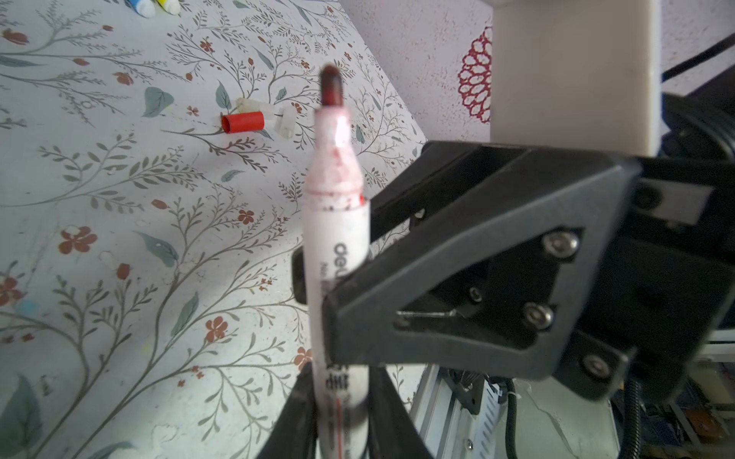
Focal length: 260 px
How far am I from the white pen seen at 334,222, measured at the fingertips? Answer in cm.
6.4
